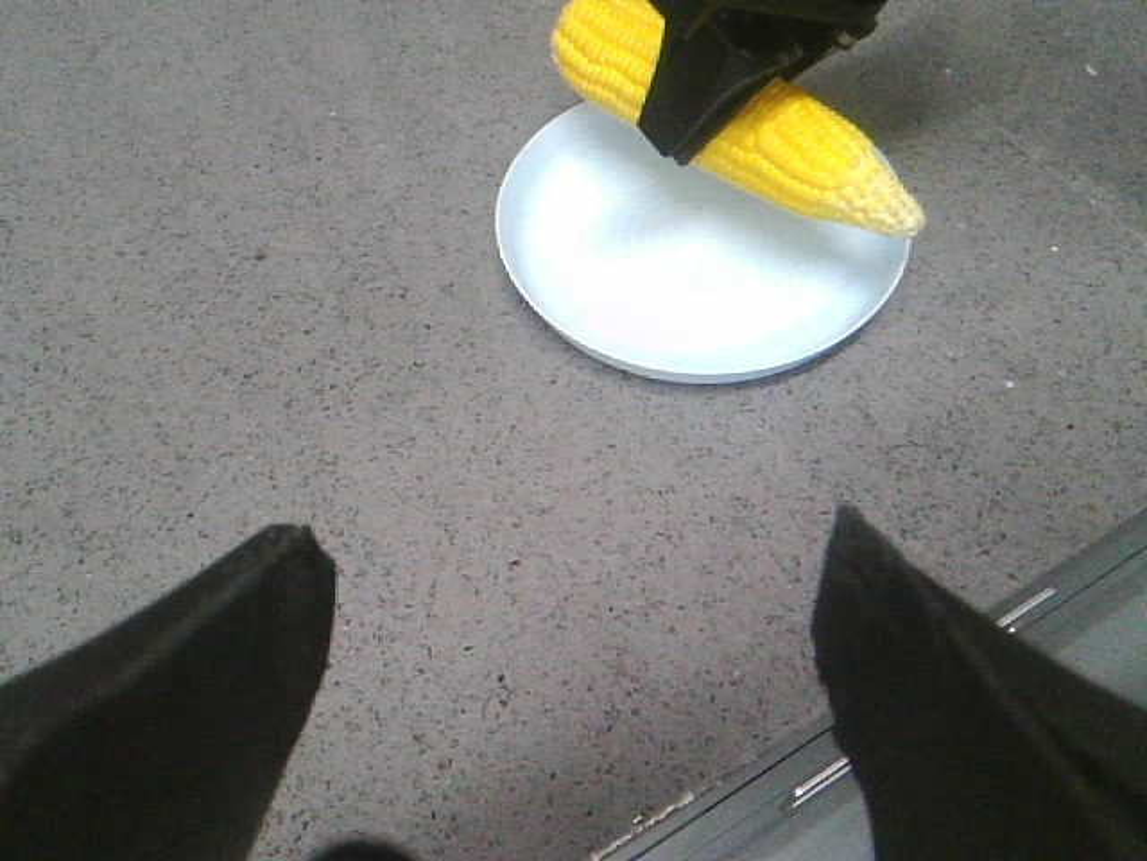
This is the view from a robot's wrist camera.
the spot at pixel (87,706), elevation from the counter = 229 millimeters.
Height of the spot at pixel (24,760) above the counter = 233 millimeters.
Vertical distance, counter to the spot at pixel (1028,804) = 218 millimeters.
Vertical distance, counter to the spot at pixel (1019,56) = 0 millimeters.
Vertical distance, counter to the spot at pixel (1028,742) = 221 millimeters.
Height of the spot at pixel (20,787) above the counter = 232 millimeters.
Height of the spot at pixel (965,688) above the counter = 215 millimeters.
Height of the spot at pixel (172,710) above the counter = 219 millimeters.
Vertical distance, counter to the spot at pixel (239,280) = 0 millimeters.
